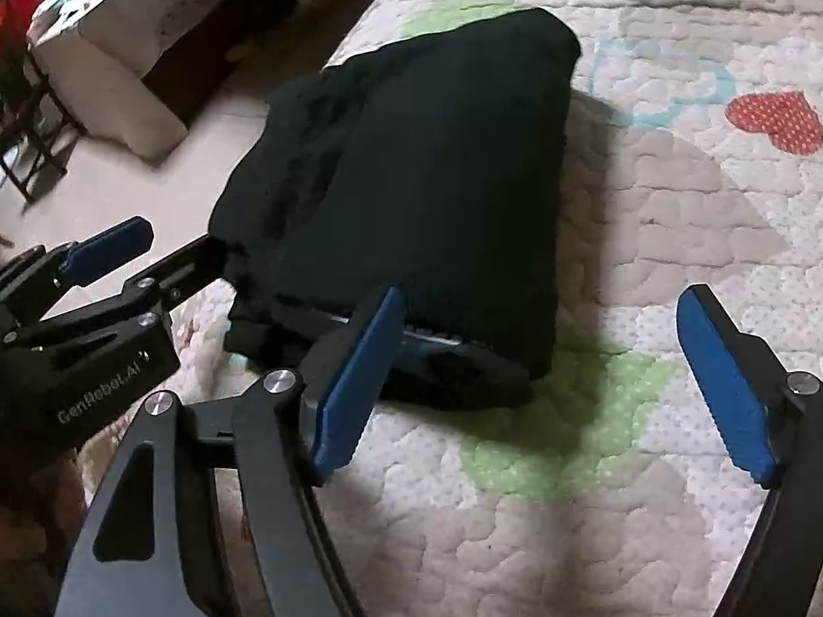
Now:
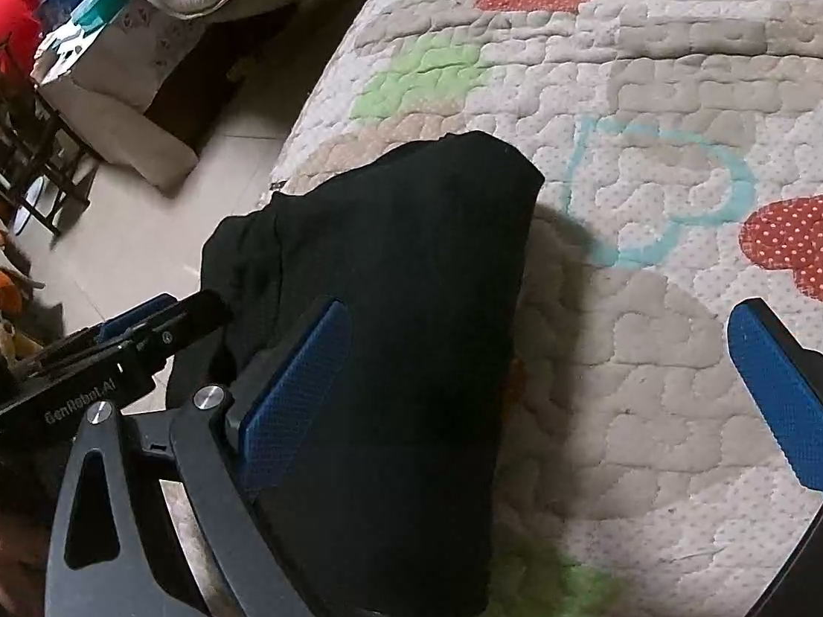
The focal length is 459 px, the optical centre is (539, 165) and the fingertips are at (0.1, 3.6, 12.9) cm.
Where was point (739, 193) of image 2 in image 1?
[723, 87]
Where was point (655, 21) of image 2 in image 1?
out of view
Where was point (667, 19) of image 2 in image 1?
out of view
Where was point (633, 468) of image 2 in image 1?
[662, 263]
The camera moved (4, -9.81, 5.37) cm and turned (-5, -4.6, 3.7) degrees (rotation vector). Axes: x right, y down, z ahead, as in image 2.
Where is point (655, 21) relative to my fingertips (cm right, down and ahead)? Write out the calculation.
Match in image 1: out of view, so can't triangulate
Estimated depth ≈ 27.7 cm
Right of the camera ≈ 7.4 cm
Down from the camera ≈ -9.2 cm
From the fingertips = (right, down, depth) - fingertips = (7.4, -9.2, 27.7) - (0.1, 3.6, 12.9) = (7.3, -12.8, 14.8) cm
Between the fingers? no
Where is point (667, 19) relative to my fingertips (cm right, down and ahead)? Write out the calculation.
Match in image 1: out of view, so can't triangulate
Estimated depth ≈ 27.4 cm
Right of the camera ≈ 8.2 cm
Down from the camera ≈ -9.3 cm
From the fingertips = (right, down, depth) - fingertips = (8.2, -9.3, 27.4) - (0.1, 3.6, 12.9) = (8.1, -12.9, 14.5) cm
Between the fingers? no
